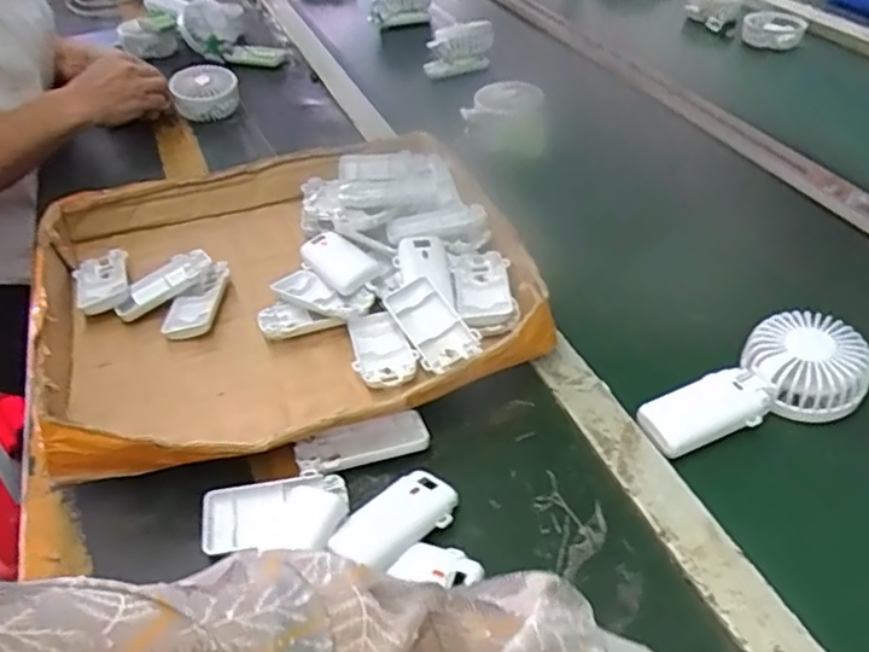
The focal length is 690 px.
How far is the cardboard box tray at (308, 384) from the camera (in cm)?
63.1
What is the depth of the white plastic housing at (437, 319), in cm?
57.3
